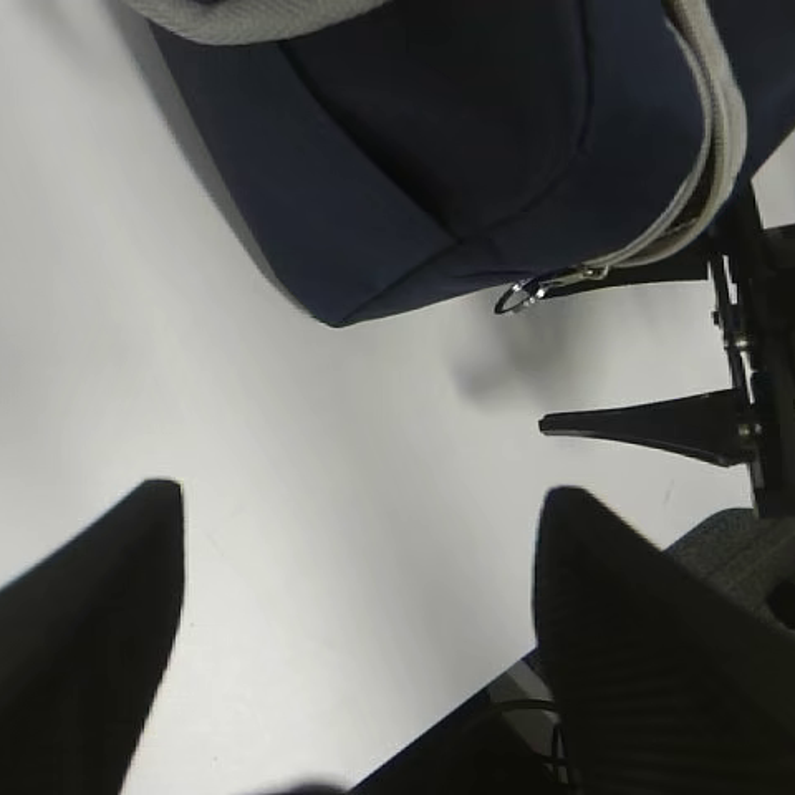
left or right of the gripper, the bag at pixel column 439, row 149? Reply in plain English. The lateral correction needed for the bag at pixel column 439, row 149 is to the right.
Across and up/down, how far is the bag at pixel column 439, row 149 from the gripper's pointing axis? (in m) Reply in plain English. In the gripper frame, pointing the fingers straight at the bag at pixel column 439, row 149 calls for a shift of 0.019 m to the right and 0.053 m up.
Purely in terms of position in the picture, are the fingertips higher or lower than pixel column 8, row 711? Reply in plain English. The fingertips are higher in the picture.
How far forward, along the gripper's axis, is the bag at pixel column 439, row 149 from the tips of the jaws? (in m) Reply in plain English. The approach depth from the fingertips to the bag at pixel column 439, row 149 is about 0.126 m.
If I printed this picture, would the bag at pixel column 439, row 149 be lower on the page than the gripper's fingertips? No.
